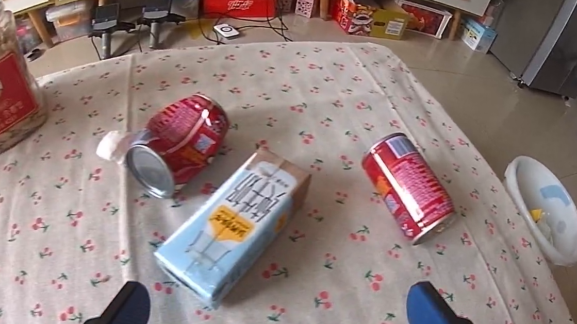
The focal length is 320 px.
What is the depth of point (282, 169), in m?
0.234
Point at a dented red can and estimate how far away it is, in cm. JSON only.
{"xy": [180, 152], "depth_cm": 23.6}
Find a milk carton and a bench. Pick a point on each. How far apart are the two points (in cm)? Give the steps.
Milk carton: at (234, 224), depth ≈ 20.3 cm
Bench: at (33, 275), depth ≈ 18.7 cm
Offset in the image plane ≈ 16.7 cm
Depth offset = 20.3 − 18.7 = 1.6 cm
Straight-line distance = √(offset in the image plane² + depth offset²) = √(16.7² + 1.6²) = 16.8 cm
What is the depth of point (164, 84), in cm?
32.2
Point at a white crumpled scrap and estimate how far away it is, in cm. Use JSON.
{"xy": [113, 144], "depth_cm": 23.9}
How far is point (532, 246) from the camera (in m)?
0.277
